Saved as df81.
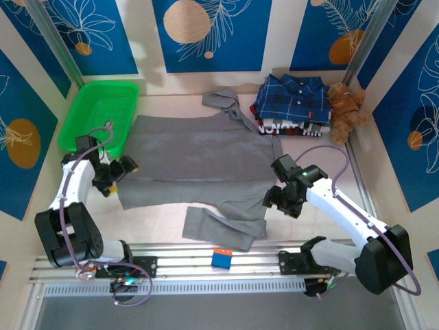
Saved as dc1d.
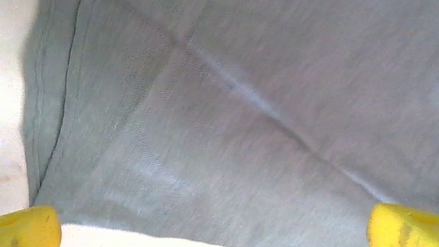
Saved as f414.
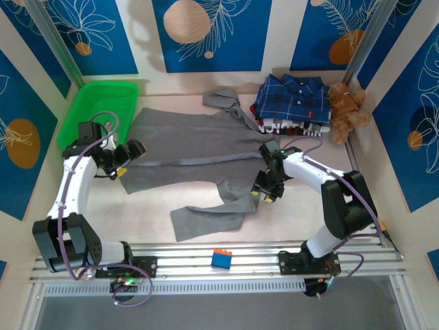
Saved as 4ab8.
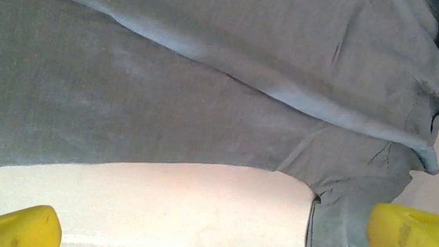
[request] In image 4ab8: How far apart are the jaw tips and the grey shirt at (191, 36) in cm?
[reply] about 18.3 cm
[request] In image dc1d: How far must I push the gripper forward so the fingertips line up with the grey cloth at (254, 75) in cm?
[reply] about 11.3 cm
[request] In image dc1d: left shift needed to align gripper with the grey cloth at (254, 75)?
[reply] no
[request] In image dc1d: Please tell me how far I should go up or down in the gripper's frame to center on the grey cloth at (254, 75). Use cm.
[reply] 0.6 cm up
